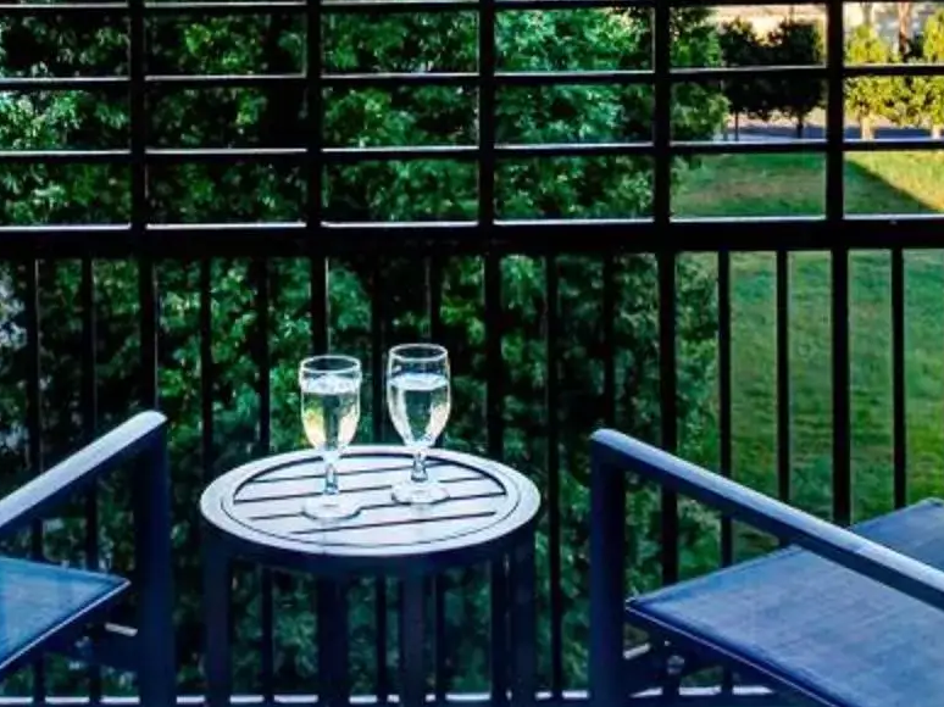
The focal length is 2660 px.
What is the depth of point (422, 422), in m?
3.07
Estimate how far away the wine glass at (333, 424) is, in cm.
305.1
